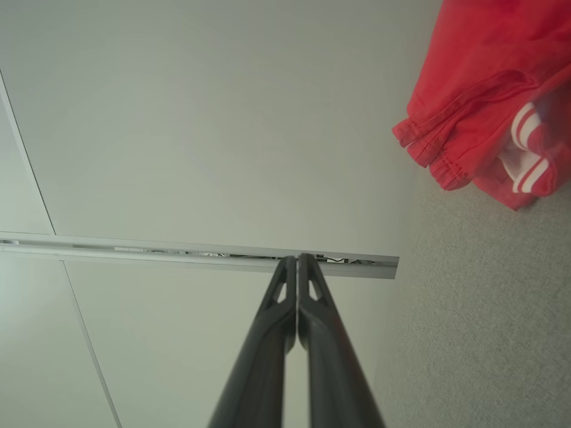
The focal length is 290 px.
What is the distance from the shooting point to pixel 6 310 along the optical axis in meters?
0.91

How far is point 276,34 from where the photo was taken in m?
0.63

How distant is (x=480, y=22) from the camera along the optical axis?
8.28 inches

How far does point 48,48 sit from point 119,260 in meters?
0.52

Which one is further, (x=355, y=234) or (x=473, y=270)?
(x=355, y=234)

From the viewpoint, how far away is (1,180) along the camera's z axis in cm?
76.9

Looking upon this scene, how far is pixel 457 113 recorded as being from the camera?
21.4cm

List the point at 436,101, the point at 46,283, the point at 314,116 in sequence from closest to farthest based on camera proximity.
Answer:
the point at 436,101 < the point at 314,116 < the point at 46,283

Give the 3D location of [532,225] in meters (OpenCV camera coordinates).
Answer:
(0.169, 0.008, 0.192)

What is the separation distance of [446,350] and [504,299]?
9.7cm

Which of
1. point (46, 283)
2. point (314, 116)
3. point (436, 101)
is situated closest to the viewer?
point (436, 101)

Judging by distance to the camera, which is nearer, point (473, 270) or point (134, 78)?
point (473, 270)

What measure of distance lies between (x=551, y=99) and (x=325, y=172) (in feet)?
1.83

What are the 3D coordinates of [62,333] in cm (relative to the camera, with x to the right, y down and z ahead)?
(-72.2, 38.8, 92.3)

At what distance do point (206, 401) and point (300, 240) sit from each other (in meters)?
0.68

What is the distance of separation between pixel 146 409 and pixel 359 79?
1247 millimetres

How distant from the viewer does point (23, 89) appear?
70.4 cm

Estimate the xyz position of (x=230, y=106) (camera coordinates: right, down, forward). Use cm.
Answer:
(-12.5, -24.2, 68.8)

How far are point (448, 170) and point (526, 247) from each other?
0.08 meters

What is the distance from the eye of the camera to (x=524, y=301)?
7.36 inches

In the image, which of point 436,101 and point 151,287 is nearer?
point 436,101

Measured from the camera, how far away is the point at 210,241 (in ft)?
2.65

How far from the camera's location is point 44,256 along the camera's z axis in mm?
838
